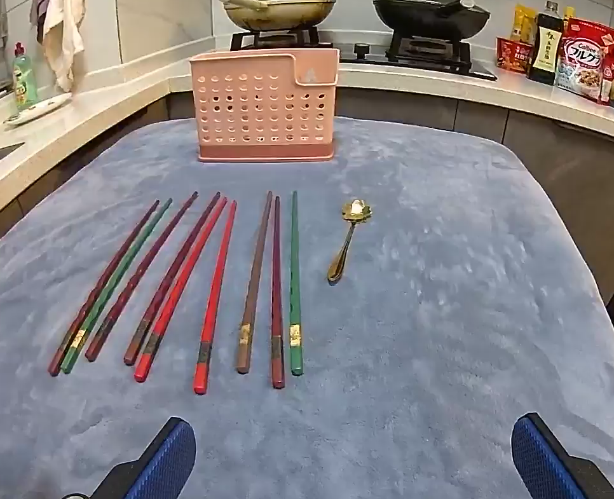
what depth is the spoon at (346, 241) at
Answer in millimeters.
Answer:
363
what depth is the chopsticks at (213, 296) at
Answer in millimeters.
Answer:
302
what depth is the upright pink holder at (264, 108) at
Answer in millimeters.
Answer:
479
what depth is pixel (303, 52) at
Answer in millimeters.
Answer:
485
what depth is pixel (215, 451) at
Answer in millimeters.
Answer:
202
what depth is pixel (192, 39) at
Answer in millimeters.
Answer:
1193
